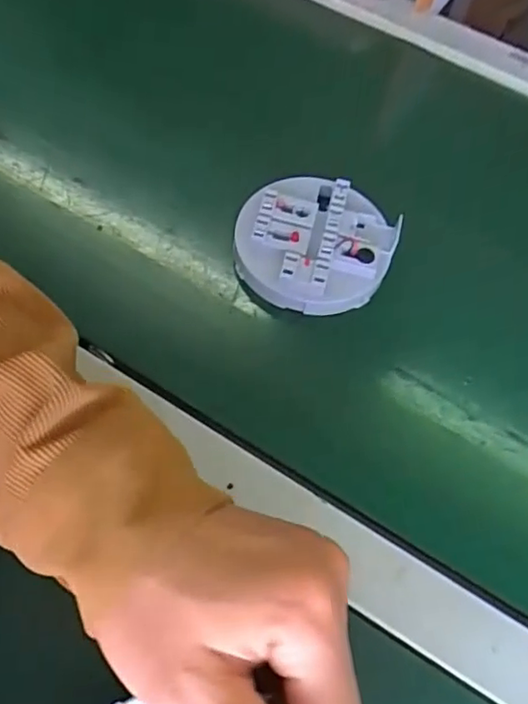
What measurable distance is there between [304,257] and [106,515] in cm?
23.0

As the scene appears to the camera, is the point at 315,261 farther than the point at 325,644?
Yes

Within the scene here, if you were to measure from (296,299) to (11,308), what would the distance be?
0.587 ft

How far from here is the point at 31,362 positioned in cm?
22.9

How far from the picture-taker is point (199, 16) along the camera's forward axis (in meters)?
0.685

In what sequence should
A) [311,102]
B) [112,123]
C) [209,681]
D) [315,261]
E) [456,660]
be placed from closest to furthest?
[209,681] < [456,660] < [315,261] < [311,102] < [112,123]

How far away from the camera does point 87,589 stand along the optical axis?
0.198m

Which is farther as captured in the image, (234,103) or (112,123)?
(112,123)

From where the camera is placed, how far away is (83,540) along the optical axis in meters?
0.200

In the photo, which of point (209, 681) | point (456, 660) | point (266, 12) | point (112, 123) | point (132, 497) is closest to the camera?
point (209, 681)

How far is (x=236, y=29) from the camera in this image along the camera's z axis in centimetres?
68.8

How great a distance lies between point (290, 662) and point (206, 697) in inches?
1.10

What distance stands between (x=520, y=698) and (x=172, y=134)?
31.94 inches

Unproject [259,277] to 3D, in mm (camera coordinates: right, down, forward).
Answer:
(-3, -46, 387)

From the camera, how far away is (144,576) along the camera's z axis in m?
0.194

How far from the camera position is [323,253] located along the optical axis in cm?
39.3

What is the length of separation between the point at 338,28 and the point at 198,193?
0.414 metres

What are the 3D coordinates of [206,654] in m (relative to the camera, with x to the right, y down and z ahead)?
(-0.018, 0.095, 0.184)

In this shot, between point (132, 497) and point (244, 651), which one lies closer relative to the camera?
point (244, 651)

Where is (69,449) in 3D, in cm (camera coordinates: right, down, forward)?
(-7.2, 3.6, 22.0)

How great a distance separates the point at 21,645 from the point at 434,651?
0.744ft

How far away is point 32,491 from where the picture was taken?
0.700 ft

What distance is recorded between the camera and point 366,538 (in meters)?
0.312
